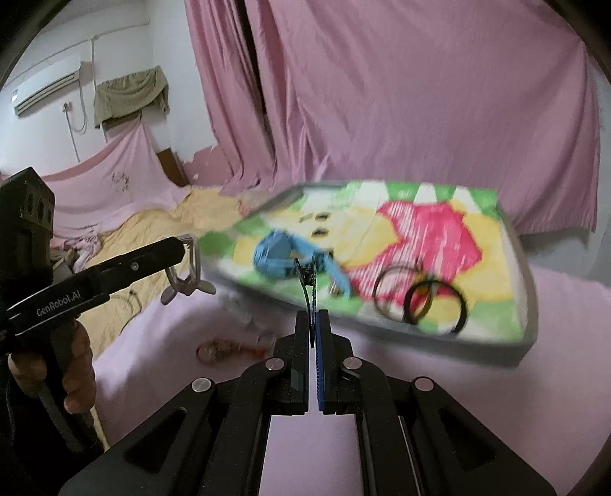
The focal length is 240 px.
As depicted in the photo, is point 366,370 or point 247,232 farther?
point 247,232

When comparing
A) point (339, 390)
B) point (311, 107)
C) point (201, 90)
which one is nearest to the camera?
point (339, 390)

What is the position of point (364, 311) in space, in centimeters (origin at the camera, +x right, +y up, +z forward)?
(4.9, -4.7, 19.6)

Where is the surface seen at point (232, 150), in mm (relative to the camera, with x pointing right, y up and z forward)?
(-564, 806, 1583)

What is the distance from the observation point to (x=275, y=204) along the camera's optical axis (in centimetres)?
38.4

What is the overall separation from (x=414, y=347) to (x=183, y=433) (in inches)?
6.22

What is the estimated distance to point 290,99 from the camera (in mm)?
876

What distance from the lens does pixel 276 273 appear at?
9.34 inches

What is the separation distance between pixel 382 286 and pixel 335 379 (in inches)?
6.09

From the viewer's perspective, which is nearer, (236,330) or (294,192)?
(236,330)

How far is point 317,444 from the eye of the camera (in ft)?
0.378

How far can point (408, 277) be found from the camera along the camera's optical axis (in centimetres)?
21.5

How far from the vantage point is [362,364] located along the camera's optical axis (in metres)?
0.077

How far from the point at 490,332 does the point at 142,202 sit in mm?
2402

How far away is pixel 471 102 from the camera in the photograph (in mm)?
554

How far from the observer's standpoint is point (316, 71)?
75.4 cm

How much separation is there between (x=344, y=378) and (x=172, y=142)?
2.760 meters

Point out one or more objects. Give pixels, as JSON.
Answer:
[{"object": "dark slim clip", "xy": [307, 282]}, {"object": "colourful tray", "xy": [529, 305]}, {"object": "black rings", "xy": [435, 305]}]
